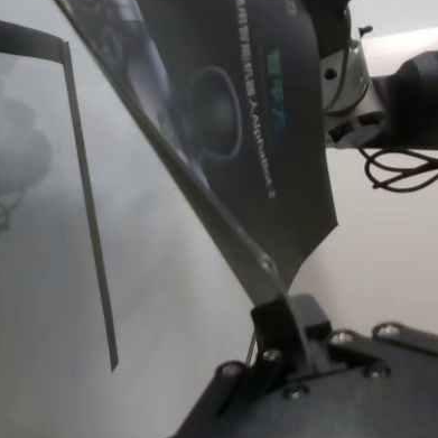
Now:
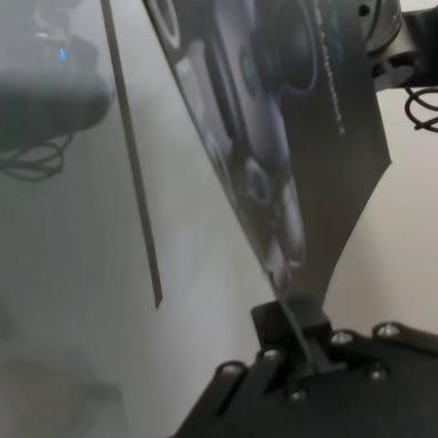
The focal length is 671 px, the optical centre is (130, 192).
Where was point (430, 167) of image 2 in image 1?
[401, 260]
